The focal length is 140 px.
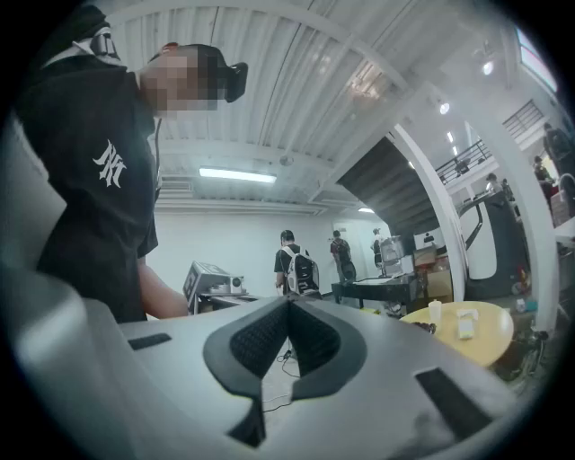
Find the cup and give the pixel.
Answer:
(435,312)

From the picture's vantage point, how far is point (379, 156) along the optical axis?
1916mm

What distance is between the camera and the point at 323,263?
3.530 m

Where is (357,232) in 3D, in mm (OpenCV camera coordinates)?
(2436, 120, 4395)

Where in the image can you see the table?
(490, 340)

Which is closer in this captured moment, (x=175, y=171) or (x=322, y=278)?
(x=175, y=171)

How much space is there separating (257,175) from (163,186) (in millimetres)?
1878

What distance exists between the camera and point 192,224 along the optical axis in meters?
2.740

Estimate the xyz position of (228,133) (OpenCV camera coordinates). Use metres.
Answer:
(-0.791, -1.309, 1.567)

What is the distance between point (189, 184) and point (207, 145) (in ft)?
3.159

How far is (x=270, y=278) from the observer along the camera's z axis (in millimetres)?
2945

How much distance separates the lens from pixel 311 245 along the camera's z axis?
3.595 m

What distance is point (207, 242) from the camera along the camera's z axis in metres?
2.740

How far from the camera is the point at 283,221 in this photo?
3557 mm

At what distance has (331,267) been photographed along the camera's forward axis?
3.568 m

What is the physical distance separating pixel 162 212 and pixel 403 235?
202.77 inches

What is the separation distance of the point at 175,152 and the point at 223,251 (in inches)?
81.67

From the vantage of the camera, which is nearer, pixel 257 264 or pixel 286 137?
pixel 286 137

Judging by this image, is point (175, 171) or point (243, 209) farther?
point (243, 209)
